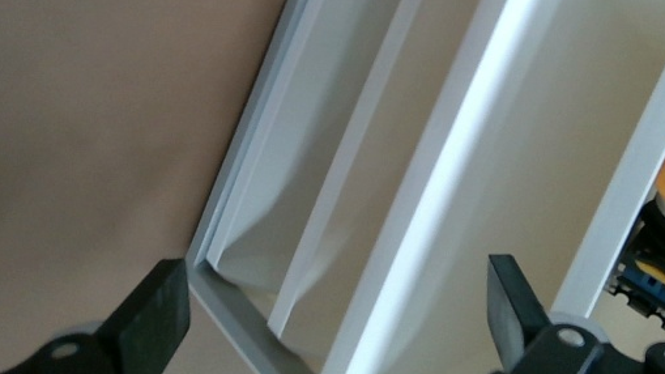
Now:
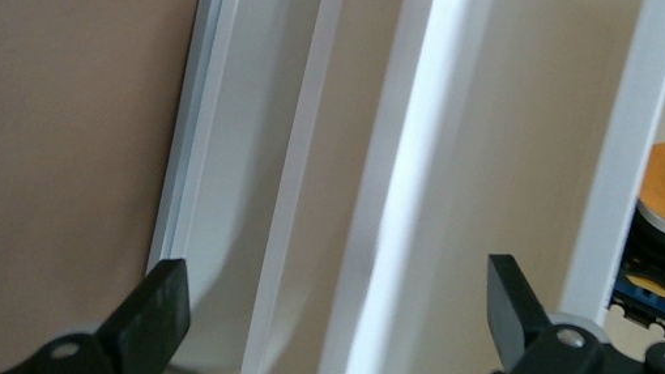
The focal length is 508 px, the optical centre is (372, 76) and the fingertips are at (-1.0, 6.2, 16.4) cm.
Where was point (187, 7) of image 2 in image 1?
out of view
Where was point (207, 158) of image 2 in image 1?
[281, 106]
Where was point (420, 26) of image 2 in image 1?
[491, 20]
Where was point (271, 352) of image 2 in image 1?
[310, 276]
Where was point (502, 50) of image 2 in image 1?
[557, 53]
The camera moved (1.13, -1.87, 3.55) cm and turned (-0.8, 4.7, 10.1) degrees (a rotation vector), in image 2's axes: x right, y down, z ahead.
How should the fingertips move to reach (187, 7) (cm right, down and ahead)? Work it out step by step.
Same point in image 1: out of view, so can't triangulate
Estimated depth ≈ 26.7 cm
Right of the camera = (x − centre x) × depth / focal length = (187 − 372) × 26.7 / 508 = -9.7 cm
Down from the camera = (y − centre y) × depth / focal length = (7 − 76) × 26.7 / 508 = -3.6 cm
Offset = (right, down, depth) − fingertips = (-9.7, -3.6, 26.7) − (-1.0, 6.2, 16.4) = (-8.7, -9.8, 10.3) cm
Is that point where the fingertips would close? no
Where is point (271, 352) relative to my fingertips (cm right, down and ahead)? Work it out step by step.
Same point in image 1: (310, 276)
Lens distortion: small
With the camera's turn undone = (310, 276) rotated by (0.8, -4.7, -10.1) degrees = (304, 281)
Disparity in y = 281 − 352 = -71 px
Pixels from centre = 281 − 76 = 205 px
Depth = (focal length × move down − pixels from centre × move ahead) / disparity = (508 × (-1.87) − 205 × 3.55) / (-71) = (-949.96 − 727.75) / (-71) = -1677.71 / (-71) = 23.6 cm
Right of the camera ≈ -4.8 cm
Down from the camera ≈ 12.9 cm
Offset = (right, down, depth) − fingertips = (-4.8, 12.9, 23.6) − (-1.0, 6.2, 16.4) = (-3.8, 6.7, 7.2) cm
Is that point where the fingertips would close? no
